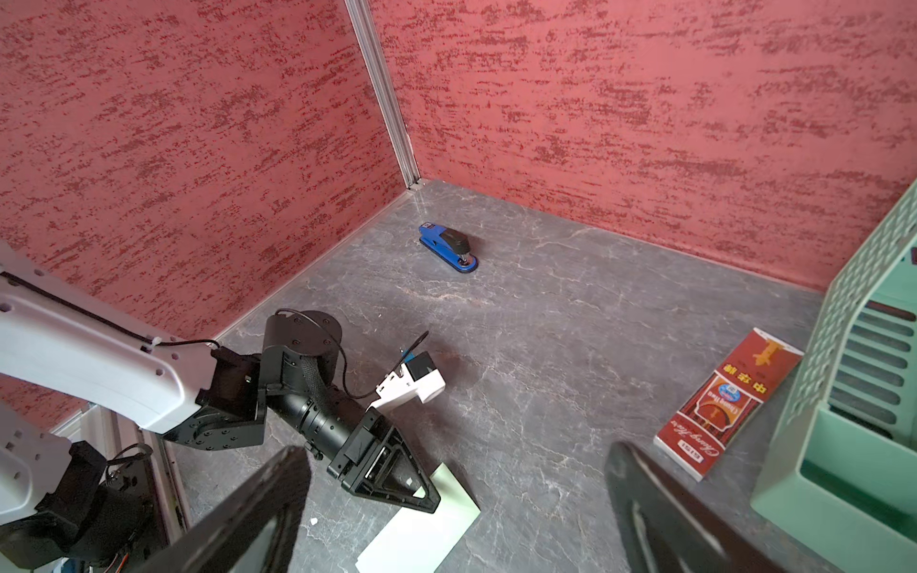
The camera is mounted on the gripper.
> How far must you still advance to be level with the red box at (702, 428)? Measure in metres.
0.17 metres
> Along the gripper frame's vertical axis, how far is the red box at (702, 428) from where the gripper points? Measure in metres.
Down by 0.19 metres
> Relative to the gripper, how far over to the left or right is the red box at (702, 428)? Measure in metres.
Right by 0.26 metres
